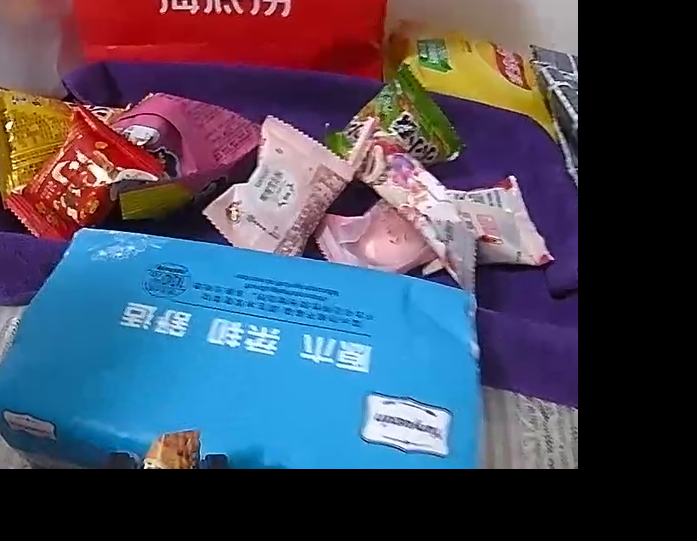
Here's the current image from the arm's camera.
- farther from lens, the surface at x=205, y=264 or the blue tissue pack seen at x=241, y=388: surface at x=205, y=264
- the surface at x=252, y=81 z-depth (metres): 0.368
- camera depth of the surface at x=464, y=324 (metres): 0.171
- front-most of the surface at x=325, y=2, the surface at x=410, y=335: surface at x=410, y=335
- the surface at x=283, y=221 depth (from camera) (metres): 0.254
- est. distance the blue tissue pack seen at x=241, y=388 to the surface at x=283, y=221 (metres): 0.121
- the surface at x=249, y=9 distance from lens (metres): 0.346
